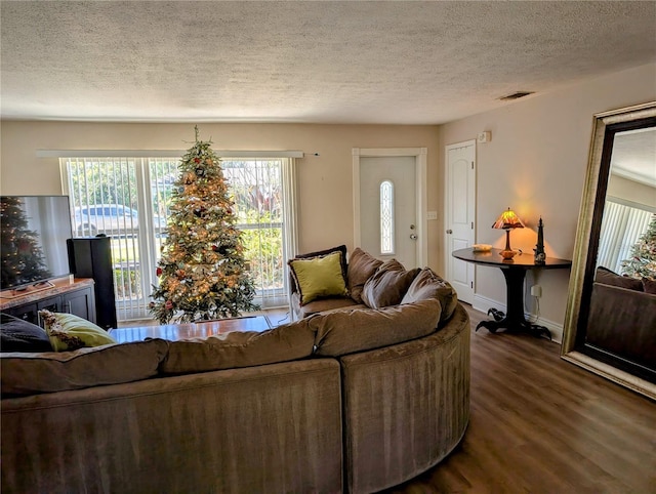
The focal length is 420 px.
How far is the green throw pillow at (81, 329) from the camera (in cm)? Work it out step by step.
Edge pixels: (44, 329), (116, 342)
True span ≈ 34.5 cm
Span in pixels = √((116 − 44)² + (342 − 329)²) = 73 px
Depth = focal length × true span / span in pixels = 420 × 34.5 / 73 = 198.5 cm
